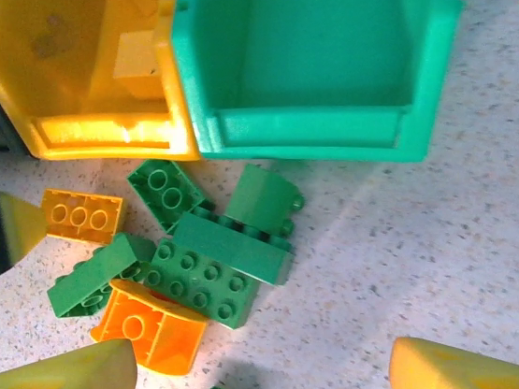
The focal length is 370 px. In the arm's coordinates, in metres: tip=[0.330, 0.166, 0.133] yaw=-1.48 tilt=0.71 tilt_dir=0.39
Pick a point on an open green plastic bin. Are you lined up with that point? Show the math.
Open green plastic bin: pixel (311, 59)
Spot straight below the gripper: (315, 326)
Offset right in the picture ≈ 0.007 m
Offset up in the picture ≈ 0.164 m
Picture right, in the arm's axes = (cos(yaw), sin(yaw)) = (cos(-1.48), sin(-1.48)) = (0.091, -0.996)
Picture up, in the arm's axes = (-sin(yaw), cos(yaw)) = (0.996, 0.091)
Move = offset right × picture right + offset up × picture up = 0.007 × (0.091, -0.996) + 0.164 × (0.996, 0.091) = (0.164, 0.008) m
Target = tip + move = (0.330, 0.166) + (0.164, 0.008) = (0.494, 0.174) m
Distance to move = √(0.164² + 0.008²) = 0.164 m
Lined up (within 0.02 m)? 0.164 ≥ 0.02, so no
